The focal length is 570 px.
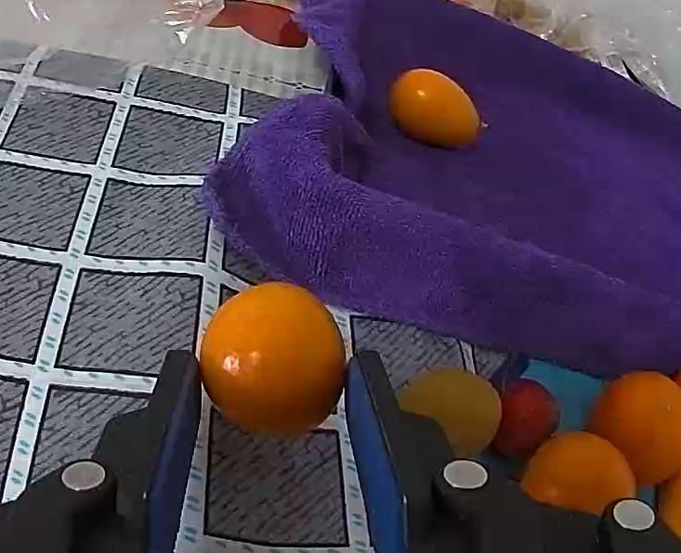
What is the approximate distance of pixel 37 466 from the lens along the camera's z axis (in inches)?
4.50

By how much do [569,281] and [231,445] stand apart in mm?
110

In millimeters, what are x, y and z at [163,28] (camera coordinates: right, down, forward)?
(-72, -102, 210)

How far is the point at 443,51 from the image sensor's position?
0.985 ft

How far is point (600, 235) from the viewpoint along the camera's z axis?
245mm

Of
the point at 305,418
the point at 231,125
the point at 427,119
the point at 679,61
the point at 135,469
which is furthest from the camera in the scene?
the point at 679,61

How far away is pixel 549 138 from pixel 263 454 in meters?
0.235

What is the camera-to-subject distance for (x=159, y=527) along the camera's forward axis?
72 mm

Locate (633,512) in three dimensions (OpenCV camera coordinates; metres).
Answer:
(0.043, 0.035, 0.070)

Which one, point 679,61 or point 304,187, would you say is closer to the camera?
point 304,187

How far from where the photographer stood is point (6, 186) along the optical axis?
16.2 cm

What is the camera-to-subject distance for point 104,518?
71 mm

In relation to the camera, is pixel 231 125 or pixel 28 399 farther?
pixel 231 125

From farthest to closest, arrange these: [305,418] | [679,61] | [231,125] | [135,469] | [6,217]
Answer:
[679,61]
[231,125]
[6,217]
[305,418]
[135,469]

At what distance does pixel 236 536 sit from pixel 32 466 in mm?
50

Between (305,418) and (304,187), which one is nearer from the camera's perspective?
(305,418)

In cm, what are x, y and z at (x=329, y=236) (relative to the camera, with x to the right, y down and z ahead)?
(-0.3, -1.2, 16.4)

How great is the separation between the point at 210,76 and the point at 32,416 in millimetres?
177

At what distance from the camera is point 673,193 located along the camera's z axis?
304 millimetres

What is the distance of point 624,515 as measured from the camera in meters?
0.070

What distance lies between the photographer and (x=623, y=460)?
142mm

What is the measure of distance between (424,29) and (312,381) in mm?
246
